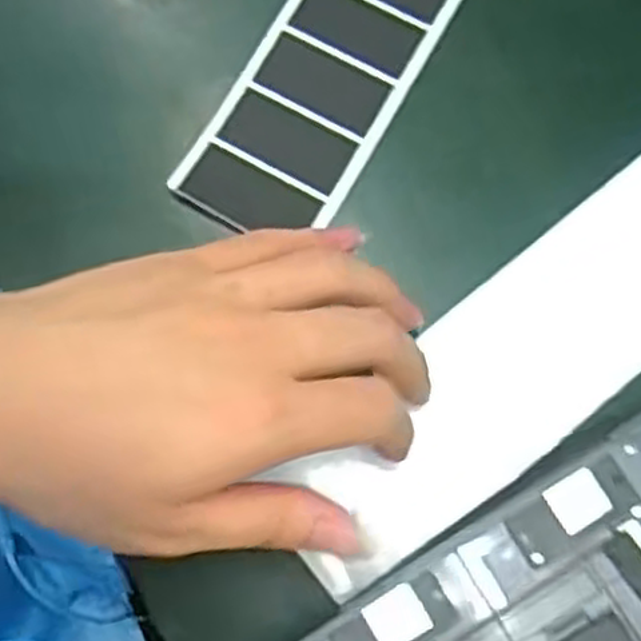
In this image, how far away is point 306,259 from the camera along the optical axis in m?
0.283

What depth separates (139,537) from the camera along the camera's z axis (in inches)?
10.08

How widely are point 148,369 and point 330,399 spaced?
5.2cm

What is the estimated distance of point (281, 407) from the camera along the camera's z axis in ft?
0.834

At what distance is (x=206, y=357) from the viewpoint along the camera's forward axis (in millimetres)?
255

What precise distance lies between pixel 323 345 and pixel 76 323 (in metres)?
0.070

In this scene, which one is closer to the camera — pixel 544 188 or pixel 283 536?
pixel 283 536

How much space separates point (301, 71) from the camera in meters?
0.357

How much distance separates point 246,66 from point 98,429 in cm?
16.9

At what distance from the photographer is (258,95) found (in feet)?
1.159

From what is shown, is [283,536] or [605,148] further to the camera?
[605,148]

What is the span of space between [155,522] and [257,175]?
14.6 centimetres

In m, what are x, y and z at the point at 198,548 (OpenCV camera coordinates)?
(-0.035, 0.064, 0.262)

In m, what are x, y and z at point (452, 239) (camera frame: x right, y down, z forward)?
(0.048, -0.030, 0.339)

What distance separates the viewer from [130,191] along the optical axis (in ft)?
1.130

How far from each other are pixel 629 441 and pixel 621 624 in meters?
0.056

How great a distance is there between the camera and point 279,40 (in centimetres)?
35.7

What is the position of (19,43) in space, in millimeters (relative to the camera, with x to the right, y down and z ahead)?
(-118, -109, 361)

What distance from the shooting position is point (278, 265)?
28.0cm

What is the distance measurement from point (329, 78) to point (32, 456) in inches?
7.41
